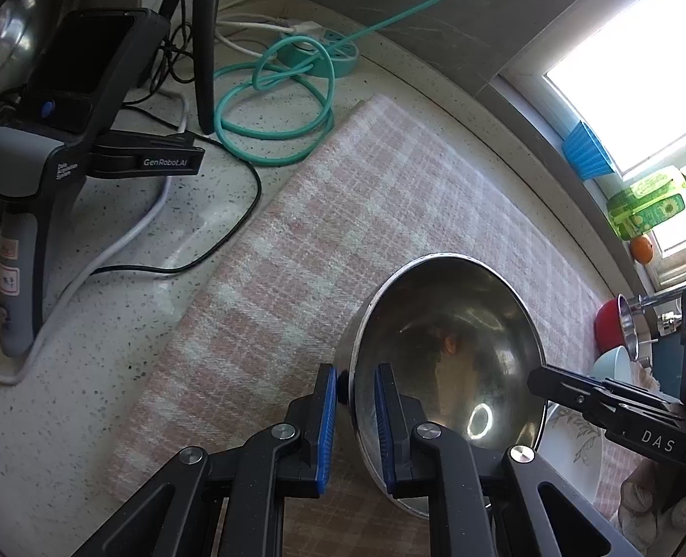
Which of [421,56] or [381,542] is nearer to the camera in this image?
[381,542]

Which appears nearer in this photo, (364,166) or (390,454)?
(390,454)

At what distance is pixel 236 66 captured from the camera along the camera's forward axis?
279 mm

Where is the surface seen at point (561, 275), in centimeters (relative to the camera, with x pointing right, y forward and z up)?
(30.3, 34.4, 0.8)

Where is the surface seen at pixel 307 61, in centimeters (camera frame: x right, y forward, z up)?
(-4.5, 29.3, 25.9)

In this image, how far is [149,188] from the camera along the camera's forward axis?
20.4cm

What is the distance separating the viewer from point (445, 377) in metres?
0.17

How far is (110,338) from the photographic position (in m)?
0.16

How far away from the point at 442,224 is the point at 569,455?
0.28 m

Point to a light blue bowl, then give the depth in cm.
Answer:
[614, 361], 24.5 cm

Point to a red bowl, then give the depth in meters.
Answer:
(606, 319), 0.322 meters

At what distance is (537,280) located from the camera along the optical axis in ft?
1.01

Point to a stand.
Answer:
(64, 128)

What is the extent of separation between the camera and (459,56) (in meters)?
0.34

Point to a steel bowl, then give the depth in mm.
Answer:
(450, 341), 179 mm

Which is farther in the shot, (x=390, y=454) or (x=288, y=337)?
(x=288, y=337)

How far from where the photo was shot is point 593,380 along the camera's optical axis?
5.44 inches

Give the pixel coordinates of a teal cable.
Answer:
(272, 89)

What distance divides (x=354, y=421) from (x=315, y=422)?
3.4cm

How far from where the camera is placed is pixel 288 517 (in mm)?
143

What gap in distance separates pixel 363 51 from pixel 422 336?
1.481 feet

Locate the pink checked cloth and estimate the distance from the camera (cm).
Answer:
(361,223), 23.0 cm

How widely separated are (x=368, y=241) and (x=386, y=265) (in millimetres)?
23
